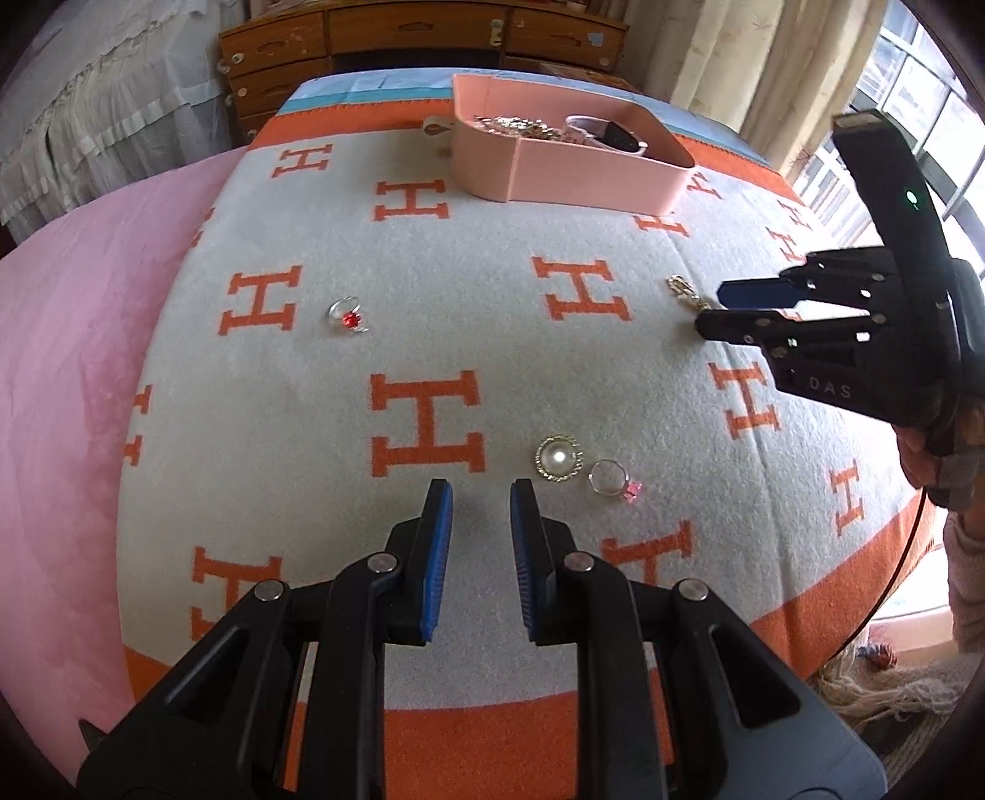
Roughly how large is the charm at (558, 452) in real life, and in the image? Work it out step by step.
Real span ≈ 2.0 cm
Endpoints: (558, 435), (558, 481)
Span in the image = 481 - 435 = 46 px
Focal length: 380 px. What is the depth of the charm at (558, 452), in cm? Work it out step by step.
Depth = focal length * real span / span in the image = 380 * 2.0 / 46 = 16.5 cm
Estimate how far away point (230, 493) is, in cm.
13.2
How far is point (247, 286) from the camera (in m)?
0.18
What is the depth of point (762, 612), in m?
0.13
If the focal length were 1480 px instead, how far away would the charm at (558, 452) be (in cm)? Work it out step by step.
Depth = focal length * real span / span in the image = 1480 * 2.0 / 46 = 64.3 cm
